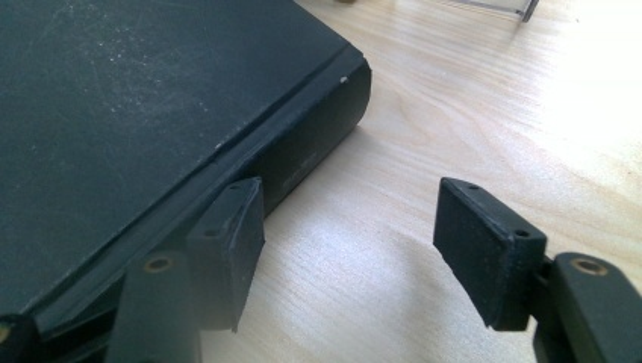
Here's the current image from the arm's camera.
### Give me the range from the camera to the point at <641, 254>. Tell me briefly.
The distance between the lens and the point at <641, 254> is 0.119 metres.

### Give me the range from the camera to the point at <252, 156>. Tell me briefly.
The distance between the lens and the point at <252, 156> is 0.092 metres.

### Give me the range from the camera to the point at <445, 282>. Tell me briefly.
The distance between the lens and the point at <445, 282> is 0.116 metres.

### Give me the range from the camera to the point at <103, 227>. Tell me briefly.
The distance between the lens and the point at <103, 227> is 0.079 metres.

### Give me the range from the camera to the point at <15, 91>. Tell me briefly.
The distance between the lens and the point at <15, 91> is 0.094 metres.

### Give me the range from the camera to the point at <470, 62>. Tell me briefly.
The distance between the lens and the point at <470, 62> is 0.174 metres.

